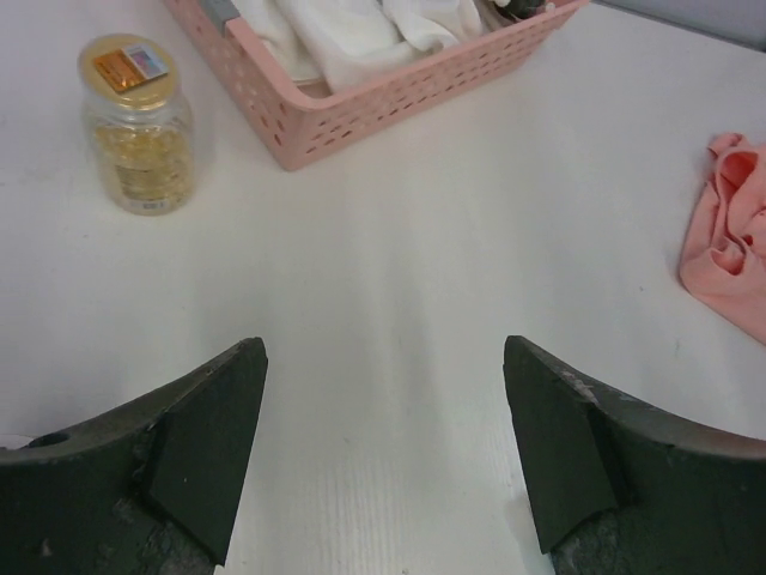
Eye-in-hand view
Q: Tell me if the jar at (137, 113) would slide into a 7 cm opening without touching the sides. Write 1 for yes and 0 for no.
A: 1
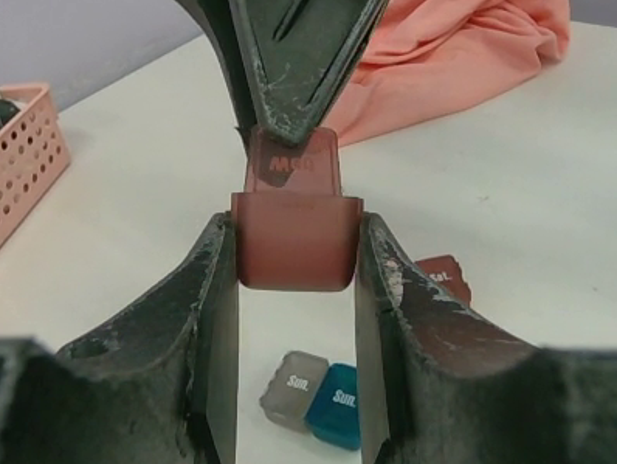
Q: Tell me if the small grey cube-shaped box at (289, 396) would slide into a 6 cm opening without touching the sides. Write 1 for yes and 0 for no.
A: 1
